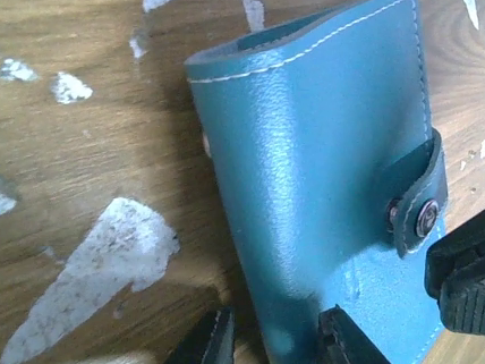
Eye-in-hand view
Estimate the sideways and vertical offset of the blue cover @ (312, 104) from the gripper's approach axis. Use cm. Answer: 1 cm right / 5 cm up.
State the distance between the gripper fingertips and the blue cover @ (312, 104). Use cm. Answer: About 5 cm.
